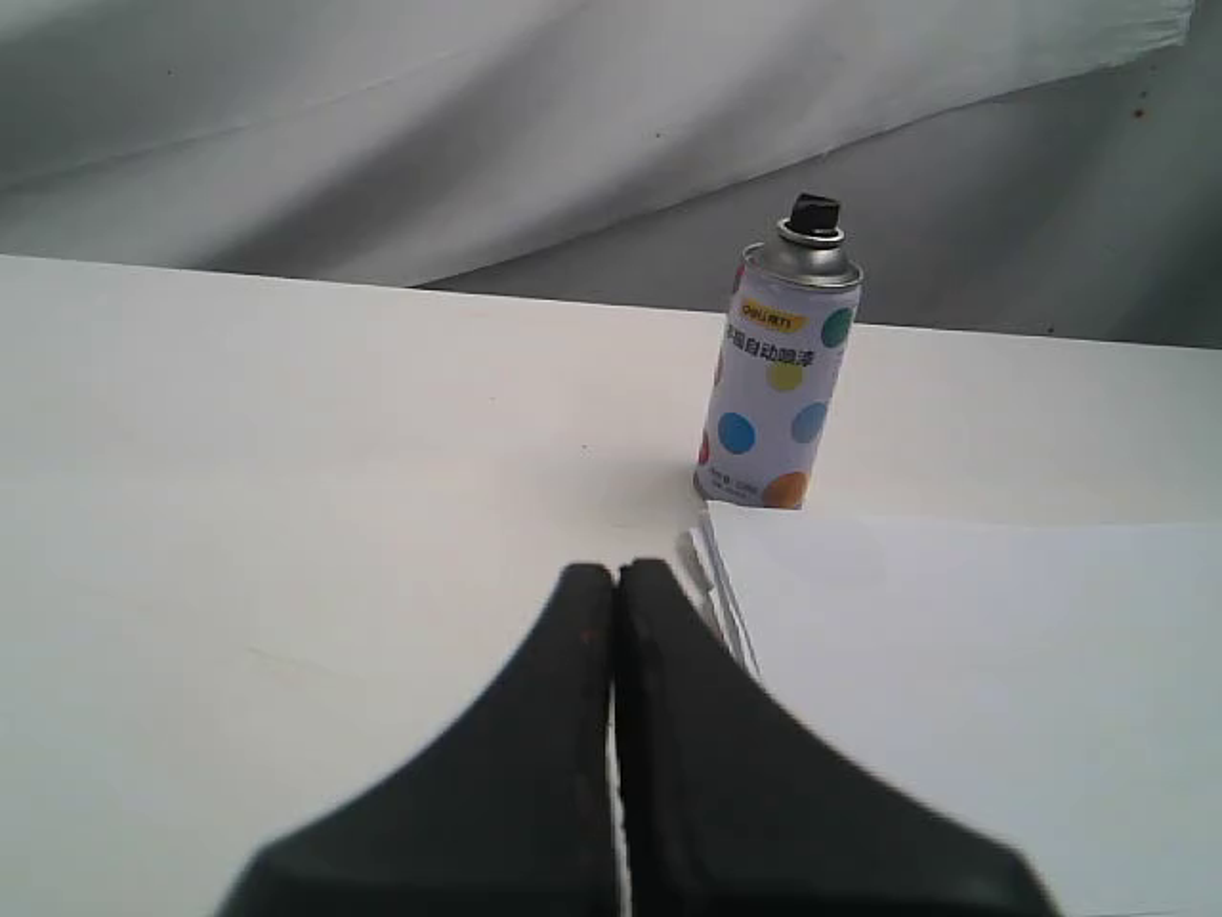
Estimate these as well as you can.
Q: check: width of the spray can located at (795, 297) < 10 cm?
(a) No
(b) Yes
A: b
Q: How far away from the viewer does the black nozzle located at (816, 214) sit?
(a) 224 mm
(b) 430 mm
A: b
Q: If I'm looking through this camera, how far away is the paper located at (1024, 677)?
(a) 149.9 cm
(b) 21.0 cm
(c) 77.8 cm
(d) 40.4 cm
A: d
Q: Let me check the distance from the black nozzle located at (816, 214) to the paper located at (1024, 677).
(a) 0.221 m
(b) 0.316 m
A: a
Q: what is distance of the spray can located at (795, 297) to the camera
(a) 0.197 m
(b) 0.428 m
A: b
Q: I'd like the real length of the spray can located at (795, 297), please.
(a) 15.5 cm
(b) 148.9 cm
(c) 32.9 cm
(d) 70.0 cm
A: a
